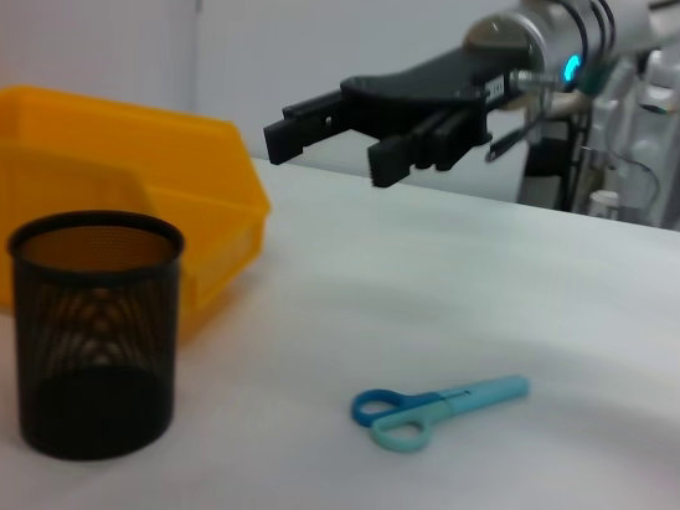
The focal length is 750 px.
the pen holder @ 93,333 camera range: 0.363 meters
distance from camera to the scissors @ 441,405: 0.442 meters
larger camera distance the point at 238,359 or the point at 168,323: The point at 238,359
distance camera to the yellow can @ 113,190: 0.450 meters
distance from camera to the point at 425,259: 0.664 meters
